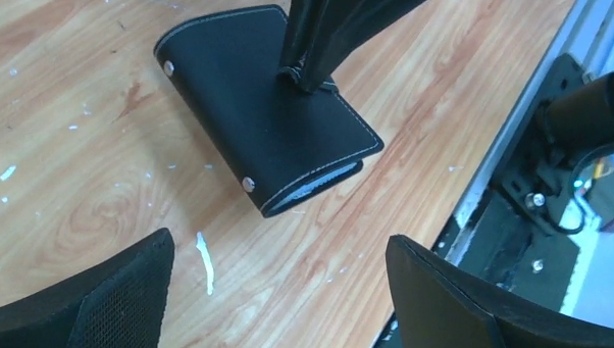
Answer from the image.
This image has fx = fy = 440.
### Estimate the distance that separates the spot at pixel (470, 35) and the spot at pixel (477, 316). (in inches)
14.5 inches.

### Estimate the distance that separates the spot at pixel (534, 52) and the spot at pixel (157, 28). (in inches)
14.2 inches.

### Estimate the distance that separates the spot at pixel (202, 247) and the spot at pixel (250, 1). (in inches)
6.8 inches.

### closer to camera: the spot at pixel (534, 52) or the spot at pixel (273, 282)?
The spot at pixel (273, 282).

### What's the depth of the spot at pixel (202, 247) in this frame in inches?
9.3 inches.

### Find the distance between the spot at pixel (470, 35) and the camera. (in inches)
15.9 inches.

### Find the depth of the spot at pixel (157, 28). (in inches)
10.4 inches.

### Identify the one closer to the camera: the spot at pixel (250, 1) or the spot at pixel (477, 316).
The spot at pixel (477, 316).

